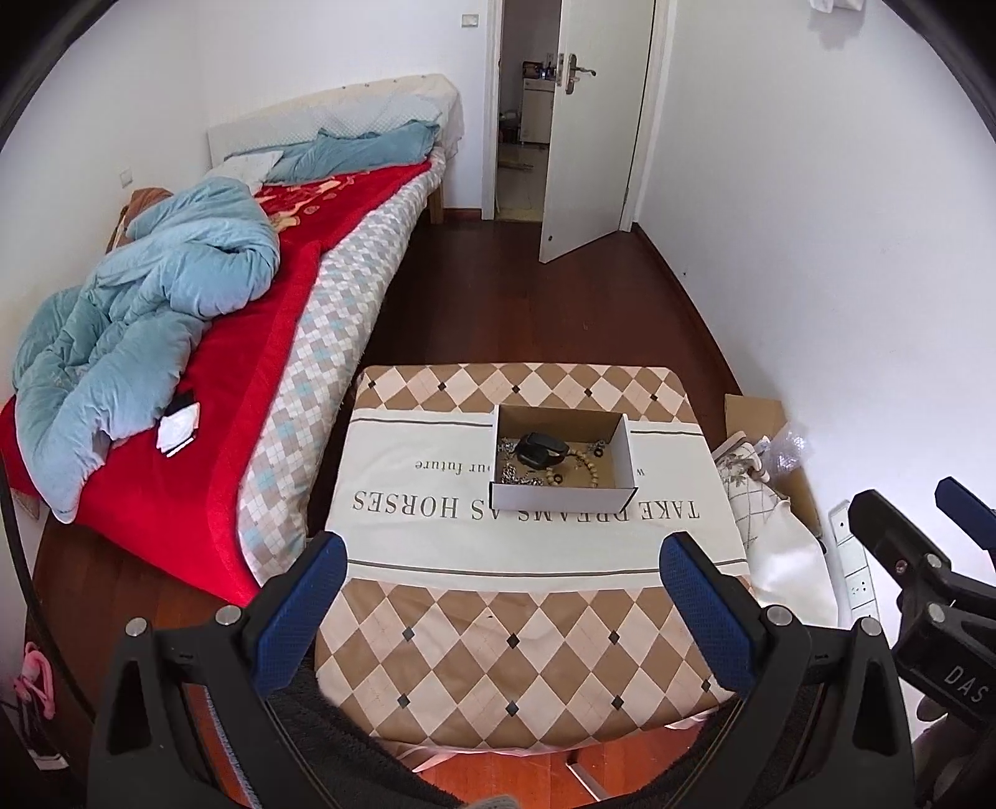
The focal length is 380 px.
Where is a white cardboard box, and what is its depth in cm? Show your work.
Location: (568, 425)
Endpoints: (562, 512), (567, 409)
Span in pixels = sqrt((567 - 562)^2 + (512 - 409)^2) = 103 px
Real span ≈ 14.0 cm
Depth = focal length * real span / span in pixels = 380 * 14.0 / 103 = 51.7 cm
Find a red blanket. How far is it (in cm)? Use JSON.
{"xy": [312, 215], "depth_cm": 105.8}
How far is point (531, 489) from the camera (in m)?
0.441
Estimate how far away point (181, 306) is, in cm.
56.8
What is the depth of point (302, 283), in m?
0.720
